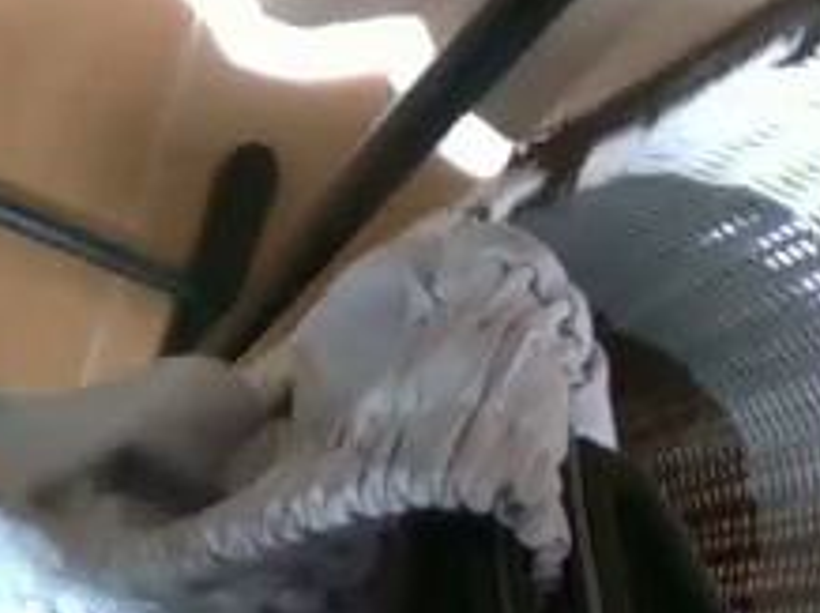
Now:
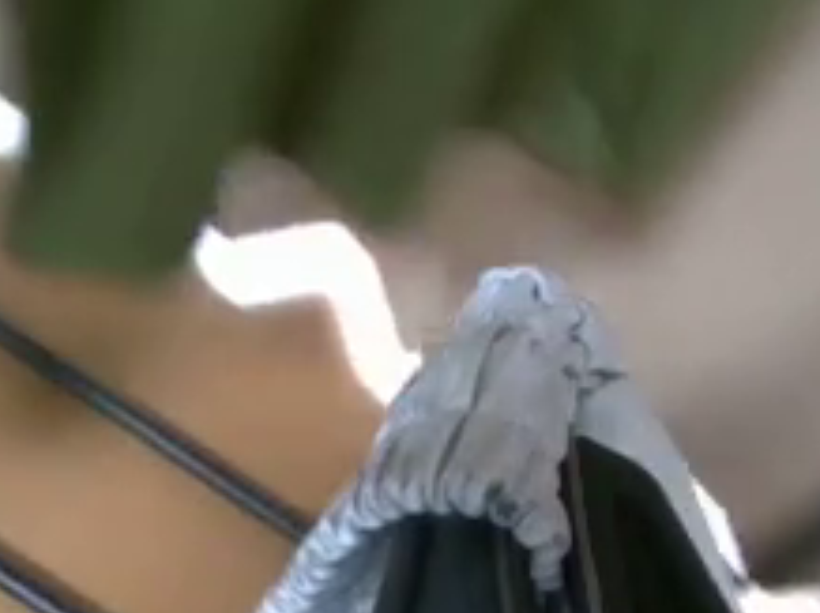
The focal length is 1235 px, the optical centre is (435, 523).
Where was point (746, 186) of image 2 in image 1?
out of view
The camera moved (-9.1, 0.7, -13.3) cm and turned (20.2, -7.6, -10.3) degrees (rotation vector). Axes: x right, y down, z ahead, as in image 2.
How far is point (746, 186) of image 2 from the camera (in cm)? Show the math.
In image 1: out of view, so can't triangulate
Depth ~ 74.6 cm
